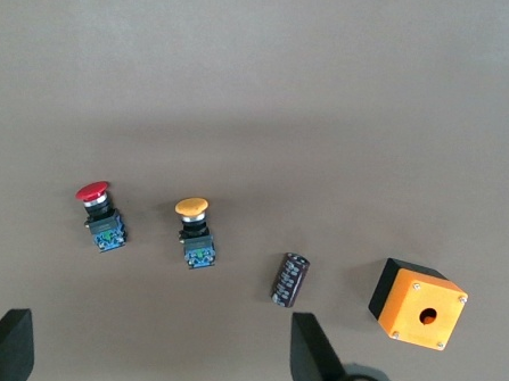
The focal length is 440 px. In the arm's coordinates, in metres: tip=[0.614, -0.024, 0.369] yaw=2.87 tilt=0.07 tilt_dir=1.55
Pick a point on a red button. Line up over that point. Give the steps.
Red button: pixel (92, 190)
Spot straight below the gripper: (177, 157)
Gap right in the image ≈ -0.100 m
Gap up in the image ≈ -0.034 m
Image right, in the arm's axes = (cos(yaw), sin(yaw)) = (cos(2.87), sin(2.87)) = (-0.963, 0.268)
Image up, in the arm's axes = (-sin(yaw), cos(yaw)) = (-0.268, -0.963)
Move = gap right × image right + gap up × image up = -0.100 × (-0.963, 0.268) + (-0.034) × (-0.268, -0.963) = (0.105, 0.006) m
Target = tip + move = (0.614, -0.024) + (0.105, 0.006) = (0.719, -0.018) m
Length of the move = √(0.105² + 0.006²) = 0.105 m
Lined up before the move (within 0.02 m)? 0.105 ≥ 0.02, so no
